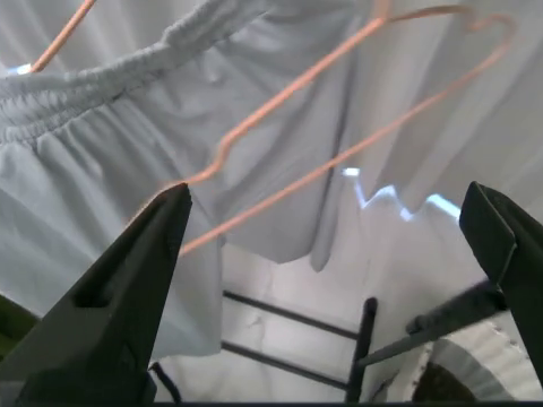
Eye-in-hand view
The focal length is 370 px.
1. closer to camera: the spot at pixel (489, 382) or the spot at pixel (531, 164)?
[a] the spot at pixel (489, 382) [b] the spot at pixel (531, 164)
[a]
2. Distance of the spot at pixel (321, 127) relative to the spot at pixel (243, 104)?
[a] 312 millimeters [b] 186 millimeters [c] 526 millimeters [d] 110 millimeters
[d]
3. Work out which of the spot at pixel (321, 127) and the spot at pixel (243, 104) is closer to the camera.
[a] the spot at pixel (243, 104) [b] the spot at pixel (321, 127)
[a]
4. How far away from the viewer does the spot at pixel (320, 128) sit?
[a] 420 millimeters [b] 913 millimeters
[a]
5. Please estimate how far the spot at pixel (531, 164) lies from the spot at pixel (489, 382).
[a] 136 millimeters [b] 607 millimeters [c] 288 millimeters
[b]
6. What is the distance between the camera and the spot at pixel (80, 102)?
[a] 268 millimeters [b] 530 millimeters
[a]
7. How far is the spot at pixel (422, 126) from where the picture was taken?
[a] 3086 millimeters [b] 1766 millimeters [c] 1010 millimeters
[c]
